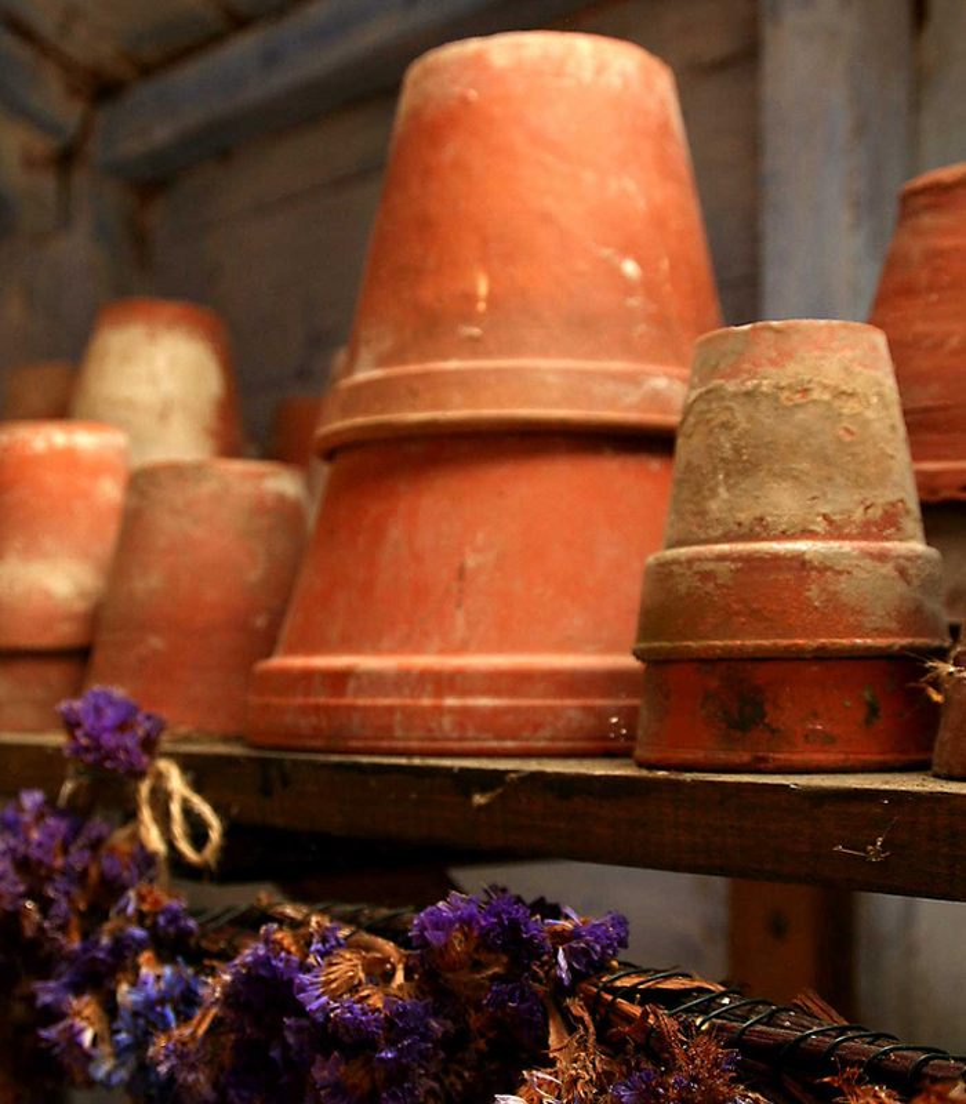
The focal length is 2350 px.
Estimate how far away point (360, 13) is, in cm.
161.0
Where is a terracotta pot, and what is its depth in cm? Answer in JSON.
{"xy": [790, 562], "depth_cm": 92.7}
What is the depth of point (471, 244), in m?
1.120
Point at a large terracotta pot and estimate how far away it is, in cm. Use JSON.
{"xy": [454, 392], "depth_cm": 109.2}
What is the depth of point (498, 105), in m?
1.129
